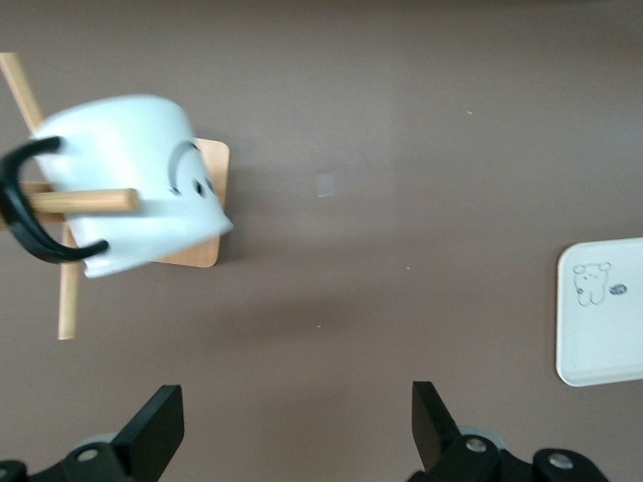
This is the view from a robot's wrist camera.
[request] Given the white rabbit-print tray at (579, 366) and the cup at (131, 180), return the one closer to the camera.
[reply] The cup.
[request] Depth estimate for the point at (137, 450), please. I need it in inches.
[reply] About 4.5 inches.
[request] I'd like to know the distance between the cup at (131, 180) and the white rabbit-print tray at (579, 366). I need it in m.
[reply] About 0.653 metres.
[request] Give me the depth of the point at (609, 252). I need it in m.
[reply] About 0.567 metres.
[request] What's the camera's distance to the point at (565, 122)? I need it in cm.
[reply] About 53.6 centimetres.
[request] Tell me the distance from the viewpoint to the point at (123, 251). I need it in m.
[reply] About 0.216 metres.
